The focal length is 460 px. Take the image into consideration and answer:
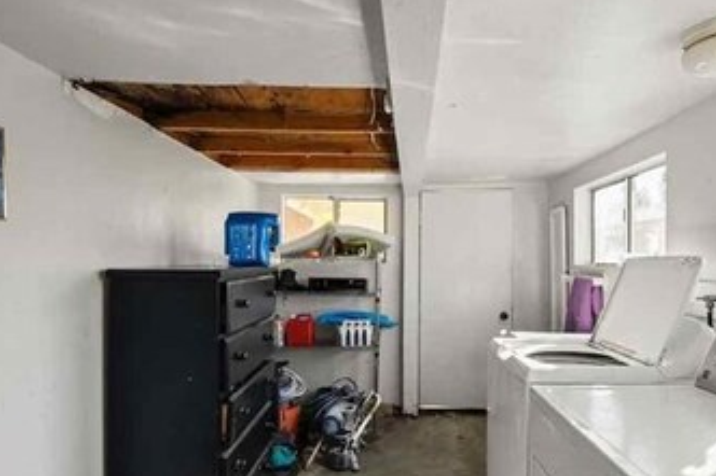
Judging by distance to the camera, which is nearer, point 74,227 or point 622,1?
point 622,1

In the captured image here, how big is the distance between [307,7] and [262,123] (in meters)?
1.17

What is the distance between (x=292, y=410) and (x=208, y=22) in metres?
2.68

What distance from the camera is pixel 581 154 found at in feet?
9.77

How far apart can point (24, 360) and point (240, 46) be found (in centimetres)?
124

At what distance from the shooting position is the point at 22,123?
1.64 metres

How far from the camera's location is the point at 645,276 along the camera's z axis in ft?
6.10

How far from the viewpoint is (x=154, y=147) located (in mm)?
2509

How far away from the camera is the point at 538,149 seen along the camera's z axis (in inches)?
114

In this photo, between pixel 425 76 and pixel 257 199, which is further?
pixel 257 199

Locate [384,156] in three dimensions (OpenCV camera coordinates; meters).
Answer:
(0.22, -0.54, 3.17)

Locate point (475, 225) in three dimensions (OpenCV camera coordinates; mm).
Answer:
(1109, -100, 4103)

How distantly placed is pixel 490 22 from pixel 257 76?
853mm

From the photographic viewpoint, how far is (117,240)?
2.14 metres

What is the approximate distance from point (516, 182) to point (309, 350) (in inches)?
93.1

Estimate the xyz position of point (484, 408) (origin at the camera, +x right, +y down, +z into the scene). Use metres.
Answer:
(1.16, 1.52, 3.93)

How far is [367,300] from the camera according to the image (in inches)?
159

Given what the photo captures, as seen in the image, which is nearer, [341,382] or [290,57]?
[290,57]

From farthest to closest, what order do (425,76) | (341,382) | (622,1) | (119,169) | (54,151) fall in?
1. (341,382)
2. (119,169)
3. (54,151)
4. (425,76)
5. (622,1)

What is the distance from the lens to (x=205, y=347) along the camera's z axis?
199cm

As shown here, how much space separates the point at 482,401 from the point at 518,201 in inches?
72.0

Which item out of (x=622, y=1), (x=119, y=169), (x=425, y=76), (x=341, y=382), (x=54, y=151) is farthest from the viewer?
(x=341, y=382)

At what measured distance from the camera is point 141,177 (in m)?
2.37
